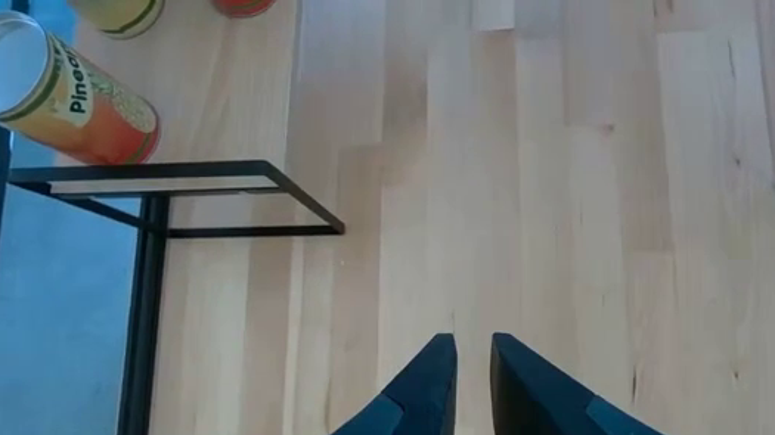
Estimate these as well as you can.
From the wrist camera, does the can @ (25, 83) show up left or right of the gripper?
Left.
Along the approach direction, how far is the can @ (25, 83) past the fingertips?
208 mm.
